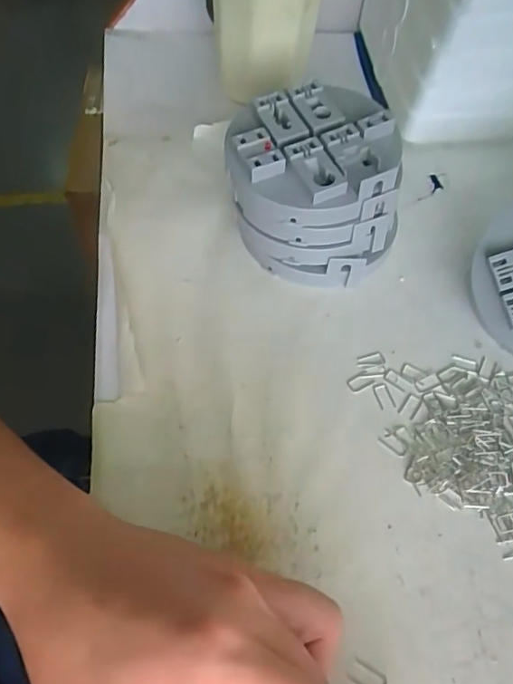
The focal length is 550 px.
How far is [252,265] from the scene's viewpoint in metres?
0.357

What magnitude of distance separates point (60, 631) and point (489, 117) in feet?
1.394

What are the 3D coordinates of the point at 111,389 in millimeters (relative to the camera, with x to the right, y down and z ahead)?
(-81, 26, 304)

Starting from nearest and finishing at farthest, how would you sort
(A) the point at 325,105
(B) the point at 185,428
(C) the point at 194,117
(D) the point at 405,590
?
(D) the point at 405,590 → (B) the point at 185,428 → (A) the point at 325,105 → (C) the point at 194,117

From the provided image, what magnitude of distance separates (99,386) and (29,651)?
14.0 cm

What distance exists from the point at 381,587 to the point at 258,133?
25.1cm

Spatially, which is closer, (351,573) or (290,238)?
(351,573)

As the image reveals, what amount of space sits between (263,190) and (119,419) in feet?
0.494

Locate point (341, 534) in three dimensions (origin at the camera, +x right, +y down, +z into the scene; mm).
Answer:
(42, 96, 272)

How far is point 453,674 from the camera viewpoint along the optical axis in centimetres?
24.3

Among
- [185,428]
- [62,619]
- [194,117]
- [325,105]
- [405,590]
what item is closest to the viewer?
[62,619]

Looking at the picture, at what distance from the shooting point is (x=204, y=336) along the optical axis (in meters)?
0.328

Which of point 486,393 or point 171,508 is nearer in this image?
point 171,508

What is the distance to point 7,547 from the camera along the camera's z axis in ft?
0.709

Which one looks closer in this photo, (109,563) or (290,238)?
(109,563)

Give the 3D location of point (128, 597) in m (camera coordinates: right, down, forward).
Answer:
(-0.046, 0.091, 0.194)

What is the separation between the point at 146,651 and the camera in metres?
0.183

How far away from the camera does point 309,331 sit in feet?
1.095

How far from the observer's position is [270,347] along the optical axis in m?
0.328

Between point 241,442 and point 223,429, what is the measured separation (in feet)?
0.039

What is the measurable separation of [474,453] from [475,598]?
0.239 ft

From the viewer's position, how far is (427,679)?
24.1cm

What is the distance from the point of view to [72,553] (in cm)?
21.1
